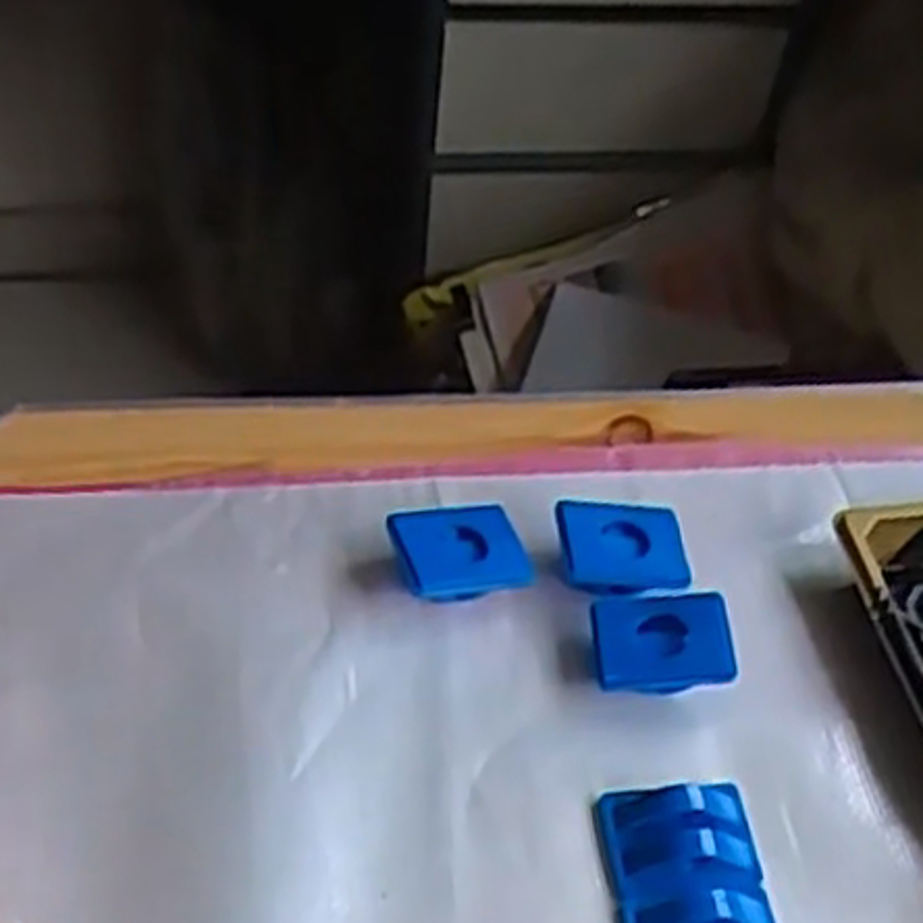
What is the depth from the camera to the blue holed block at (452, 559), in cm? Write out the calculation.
Edges: (393, 552), (529, 553)
Real size across the line of sight ~ 4.5 cm
Apparent size = sqrt((529 - 393)**2 + (553 - 552)**2) = 136 px
Focal length ~ 1420 px
Distance from the camera = focal length * real size / apparent size = 1420 * 4.5 / 136 = 47.0 cm
